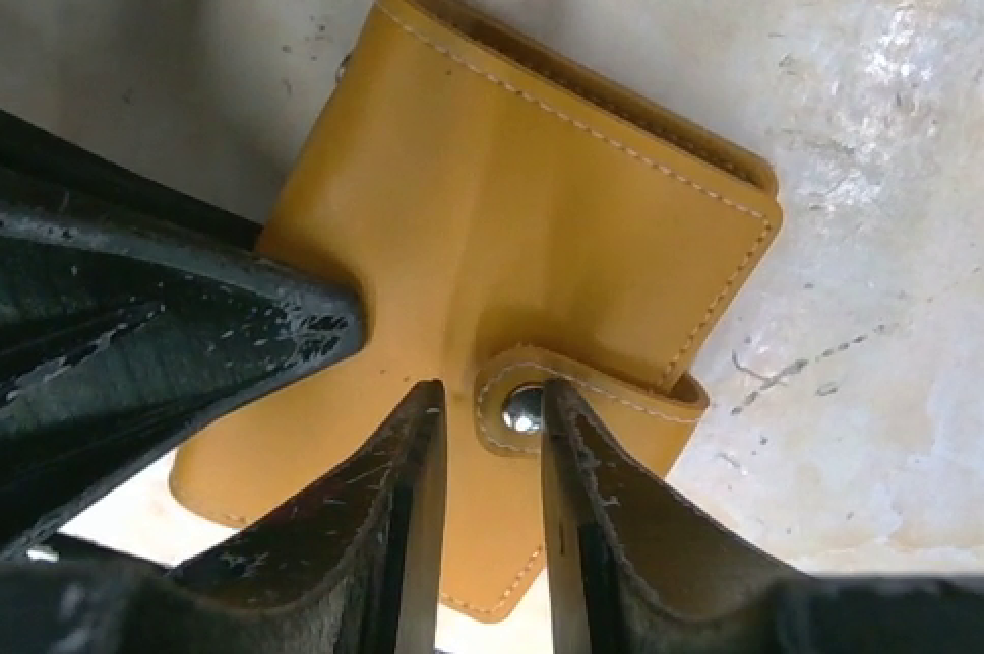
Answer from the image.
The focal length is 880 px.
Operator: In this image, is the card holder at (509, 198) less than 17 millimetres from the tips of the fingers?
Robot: No
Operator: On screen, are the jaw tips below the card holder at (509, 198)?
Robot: Yes
